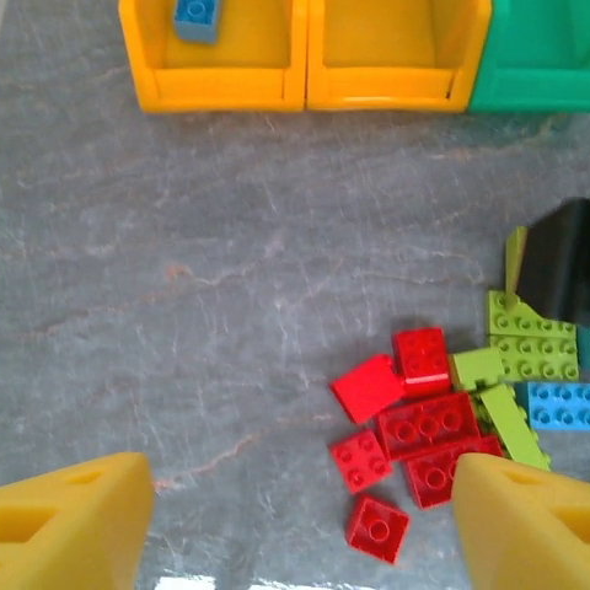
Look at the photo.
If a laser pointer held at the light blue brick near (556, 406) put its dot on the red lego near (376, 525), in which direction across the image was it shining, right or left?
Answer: left
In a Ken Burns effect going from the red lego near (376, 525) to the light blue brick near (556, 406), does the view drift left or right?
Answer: right
